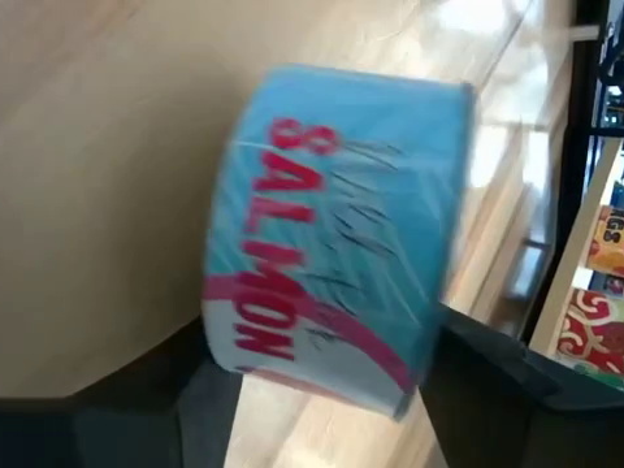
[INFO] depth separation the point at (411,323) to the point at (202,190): 23 mm
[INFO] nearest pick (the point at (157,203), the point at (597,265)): The point at (157,203)
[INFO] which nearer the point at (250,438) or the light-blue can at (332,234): The light-blue can at (332,234)
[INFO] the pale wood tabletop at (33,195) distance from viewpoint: 60 mm
